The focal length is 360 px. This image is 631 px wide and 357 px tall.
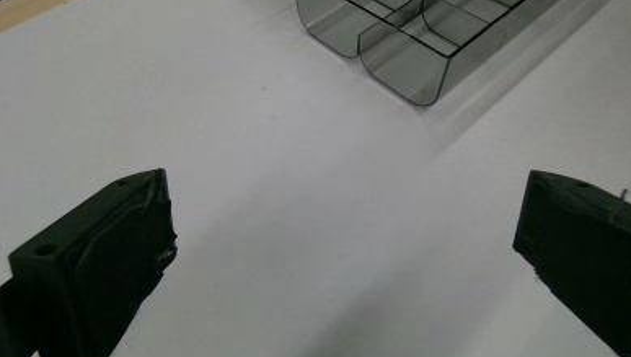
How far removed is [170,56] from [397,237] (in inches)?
8.01

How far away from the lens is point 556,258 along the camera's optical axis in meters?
0.08

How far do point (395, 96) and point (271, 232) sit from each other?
11.4cm

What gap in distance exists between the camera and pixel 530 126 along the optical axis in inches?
7.93

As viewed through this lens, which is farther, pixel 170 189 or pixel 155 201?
pixel 170 189

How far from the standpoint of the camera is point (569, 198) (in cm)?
7.4

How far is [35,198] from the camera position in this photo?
0.20 meters

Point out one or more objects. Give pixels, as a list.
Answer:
- box (413,31)

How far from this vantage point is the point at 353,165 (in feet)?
0.65

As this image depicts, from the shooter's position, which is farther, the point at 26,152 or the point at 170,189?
the point at 26,152

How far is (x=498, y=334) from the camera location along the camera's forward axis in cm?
14.9

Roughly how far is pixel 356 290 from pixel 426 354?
1.53 inches

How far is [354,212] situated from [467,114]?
3.66 inches

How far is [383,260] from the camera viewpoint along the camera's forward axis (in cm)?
17.0

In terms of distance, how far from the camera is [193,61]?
25.1 centimetres

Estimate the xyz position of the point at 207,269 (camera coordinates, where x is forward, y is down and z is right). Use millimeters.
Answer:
(174, 45, -53)

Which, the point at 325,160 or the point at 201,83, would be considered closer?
the point at 325,160

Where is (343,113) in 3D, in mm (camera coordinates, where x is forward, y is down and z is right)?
(217, -40, 17)
